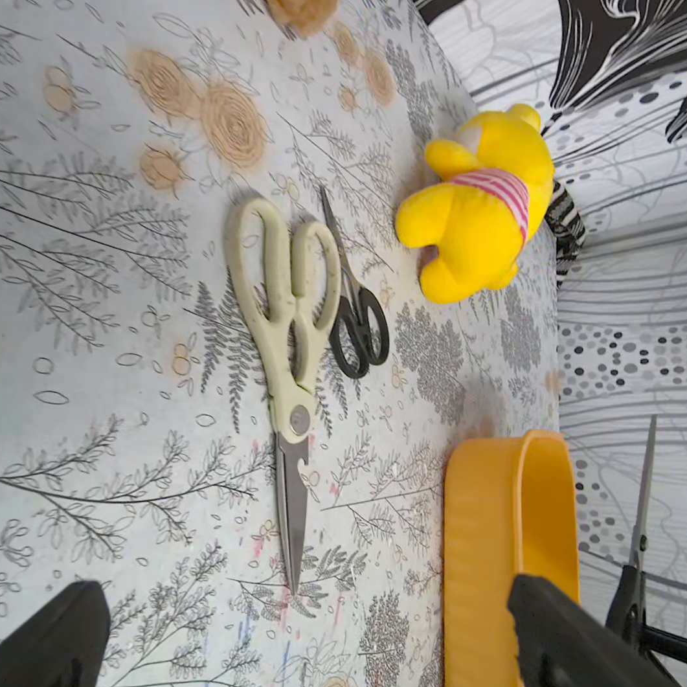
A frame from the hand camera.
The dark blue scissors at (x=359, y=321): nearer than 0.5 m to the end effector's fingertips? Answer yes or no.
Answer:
Yes
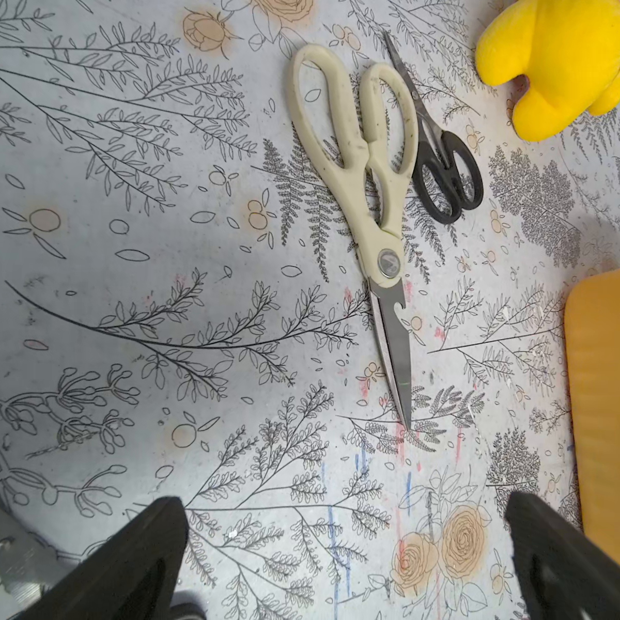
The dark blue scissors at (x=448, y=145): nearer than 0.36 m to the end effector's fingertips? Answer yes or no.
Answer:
Yes
